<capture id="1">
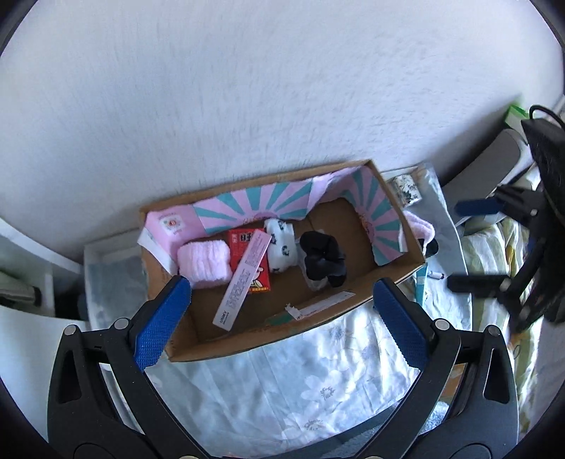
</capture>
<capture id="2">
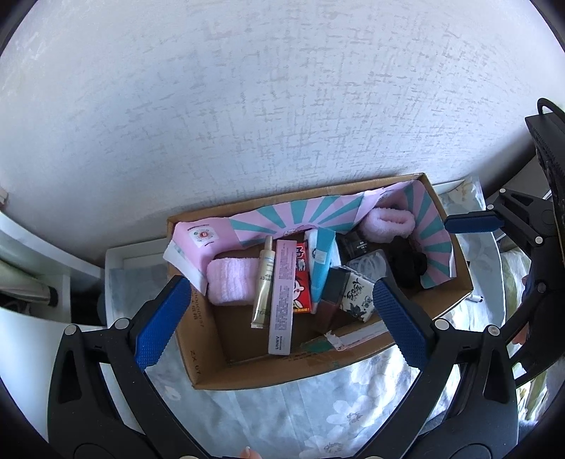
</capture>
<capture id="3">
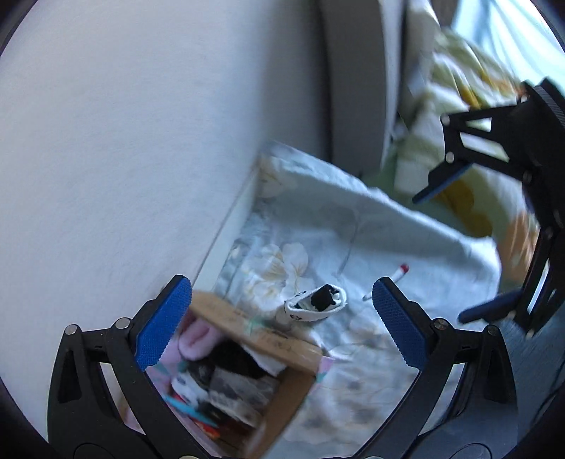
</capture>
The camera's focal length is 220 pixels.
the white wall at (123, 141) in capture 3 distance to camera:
0.126 metres.
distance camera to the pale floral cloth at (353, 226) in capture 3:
0.289 metres.
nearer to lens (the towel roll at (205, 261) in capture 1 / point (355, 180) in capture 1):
The towel roll at (205, 261) in capture 1.
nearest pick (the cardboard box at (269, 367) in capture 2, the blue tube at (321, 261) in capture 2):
The cardboard box.
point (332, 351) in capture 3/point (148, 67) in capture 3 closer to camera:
Point (148, 67) in capture 3.
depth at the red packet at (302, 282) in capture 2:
0.246 metres.
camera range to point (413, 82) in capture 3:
0.458 metres.
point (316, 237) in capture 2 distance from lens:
0.257 metres.
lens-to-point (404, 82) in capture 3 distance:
0.466 metres.
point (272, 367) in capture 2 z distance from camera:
0.193 metres.
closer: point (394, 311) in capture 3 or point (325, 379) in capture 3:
Point (394, 311) in capture 3.
